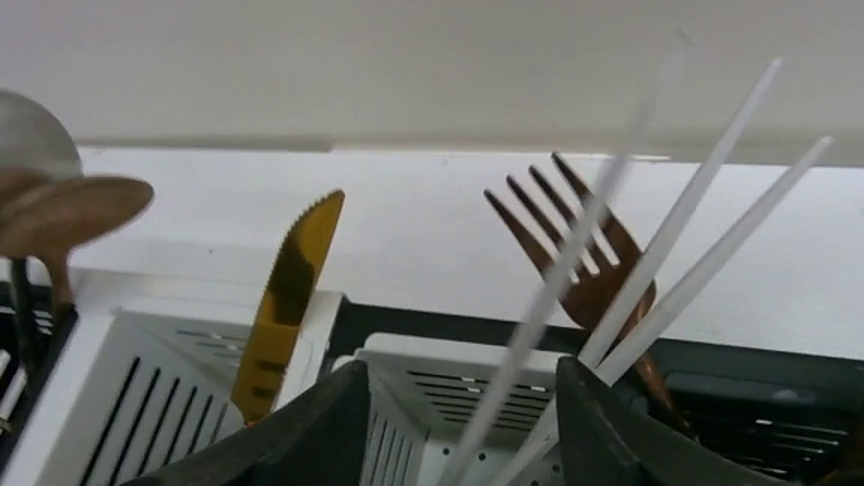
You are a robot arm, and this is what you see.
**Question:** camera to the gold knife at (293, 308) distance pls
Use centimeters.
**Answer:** 19.1 centimeters

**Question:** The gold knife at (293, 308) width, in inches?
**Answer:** 0.5 inches

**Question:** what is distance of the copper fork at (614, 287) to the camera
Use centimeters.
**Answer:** 16.0 centimeters

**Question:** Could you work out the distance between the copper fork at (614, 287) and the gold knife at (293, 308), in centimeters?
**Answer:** 10.2 centimeters

